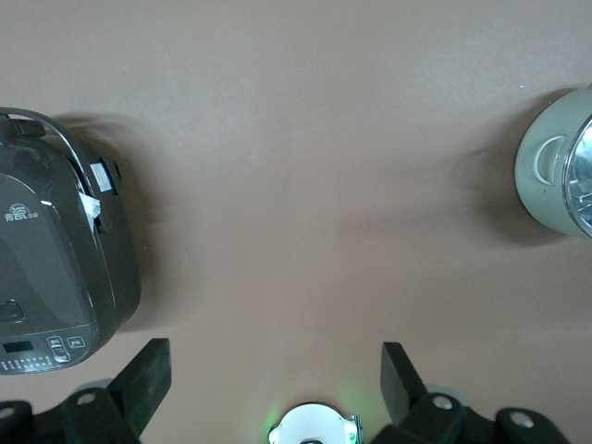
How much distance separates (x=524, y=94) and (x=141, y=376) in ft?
2.35

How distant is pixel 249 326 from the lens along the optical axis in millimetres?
711

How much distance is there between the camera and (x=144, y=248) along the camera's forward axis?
2.201 feet

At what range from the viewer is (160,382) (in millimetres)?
143

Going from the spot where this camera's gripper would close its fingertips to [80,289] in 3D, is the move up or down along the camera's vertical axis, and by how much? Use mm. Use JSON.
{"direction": "down", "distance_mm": 26}

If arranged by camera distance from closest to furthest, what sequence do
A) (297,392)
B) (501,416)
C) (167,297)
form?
(501,416)
(167,297)
(297,392)

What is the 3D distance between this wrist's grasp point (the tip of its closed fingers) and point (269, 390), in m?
0.65

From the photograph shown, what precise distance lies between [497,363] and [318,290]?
1.325 ft

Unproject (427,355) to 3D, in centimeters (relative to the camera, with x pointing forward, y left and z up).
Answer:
(72.7, -26.3, -26.5)

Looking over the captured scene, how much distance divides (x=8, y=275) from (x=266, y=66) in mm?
489

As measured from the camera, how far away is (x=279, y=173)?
25.23 inches

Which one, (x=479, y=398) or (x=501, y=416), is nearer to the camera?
(x=501, y=416)

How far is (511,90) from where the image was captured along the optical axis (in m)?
0.61

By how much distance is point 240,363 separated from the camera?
2.391 ft

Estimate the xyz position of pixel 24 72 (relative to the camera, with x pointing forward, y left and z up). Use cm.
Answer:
(59.8, 46.1, 25.8)

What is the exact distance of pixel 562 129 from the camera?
20.79 inches

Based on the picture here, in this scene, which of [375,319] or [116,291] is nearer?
[116,291]

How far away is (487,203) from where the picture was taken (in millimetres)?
656

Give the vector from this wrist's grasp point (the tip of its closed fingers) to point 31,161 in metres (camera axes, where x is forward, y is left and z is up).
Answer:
(0.305, 0.343, 0.148)

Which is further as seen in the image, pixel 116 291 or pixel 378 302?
pixel 378 302

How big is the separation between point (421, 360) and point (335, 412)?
0.21 metres

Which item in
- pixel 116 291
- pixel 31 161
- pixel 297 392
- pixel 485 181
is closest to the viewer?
pixel 31 161

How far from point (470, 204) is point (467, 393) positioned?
0.40 metres

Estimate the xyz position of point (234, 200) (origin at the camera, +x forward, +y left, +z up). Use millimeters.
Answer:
(651, 117, 47)

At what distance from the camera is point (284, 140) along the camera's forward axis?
0.63 meters

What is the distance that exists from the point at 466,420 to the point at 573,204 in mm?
555

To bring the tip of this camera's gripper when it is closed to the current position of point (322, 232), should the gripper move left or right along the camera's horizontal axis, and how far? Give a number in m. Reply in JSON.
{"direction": "right", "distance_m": 0.054}
